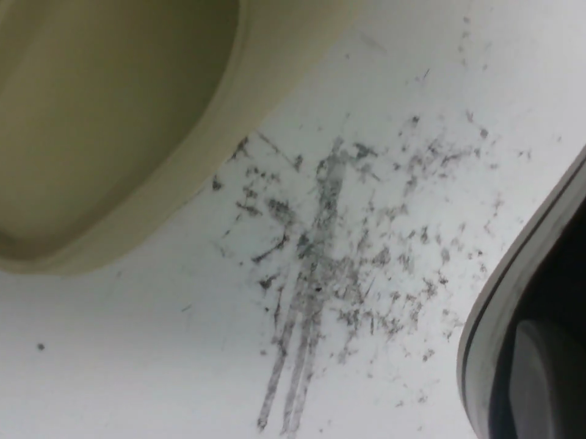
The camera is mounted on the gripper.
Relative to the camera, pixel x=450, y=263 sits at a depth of 25.4 cm.
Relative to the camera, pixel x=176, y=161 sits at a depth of 21.7 cm.
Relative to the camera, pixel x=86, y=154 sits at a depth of 24.1 cm.
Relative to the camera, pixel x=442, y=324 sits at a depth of 25.2 cm.
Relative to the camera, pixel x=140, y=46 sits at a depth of 23.9 cm.
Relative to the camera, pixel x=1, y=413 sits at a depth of 25.5 cm.
